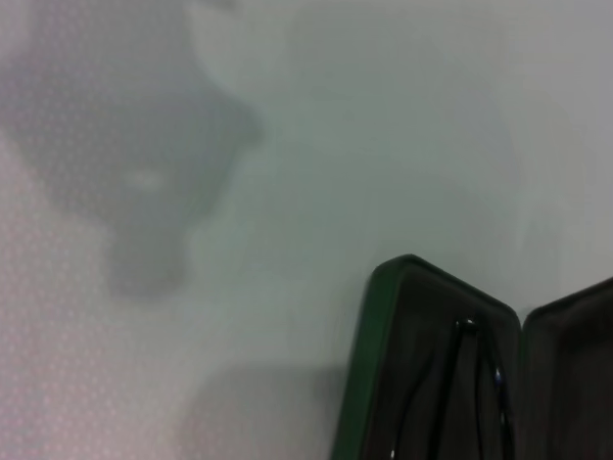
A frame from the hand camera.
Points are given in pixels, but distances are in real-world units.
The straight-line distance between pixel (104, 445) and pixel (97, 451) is 0.2 centimetres.
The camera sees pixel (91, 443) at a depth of 14.3 centimetres.
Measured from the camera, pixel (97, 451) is 14.3 centimetres away.
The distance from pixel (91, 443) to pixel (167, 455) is 1.8 centimetres.
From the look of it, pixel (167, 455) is 15.0 centimetres from the camera.
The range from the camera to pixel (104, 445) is 14.4 centimetres.
